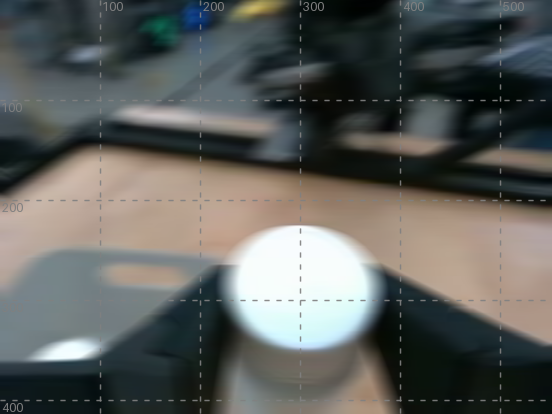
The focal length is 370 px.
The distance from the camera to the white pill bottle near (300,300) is 81 millimetres.
